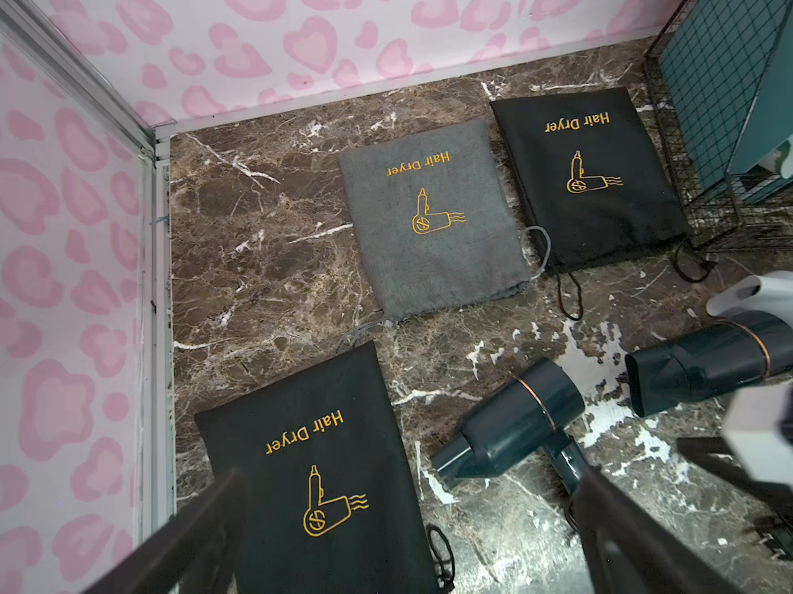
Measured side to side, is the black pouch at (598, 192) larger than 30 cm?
No
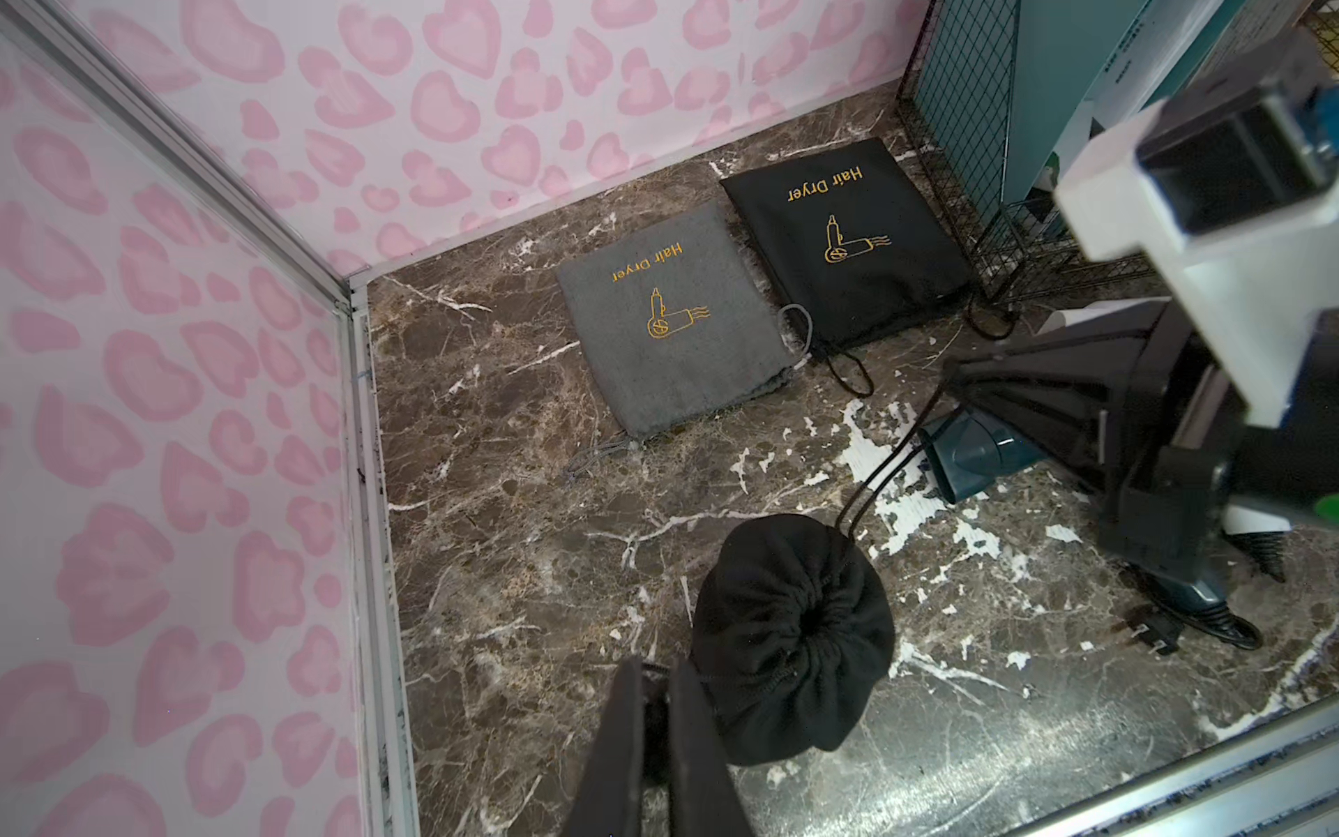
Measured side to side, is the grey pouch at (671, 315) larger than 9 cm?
Yes
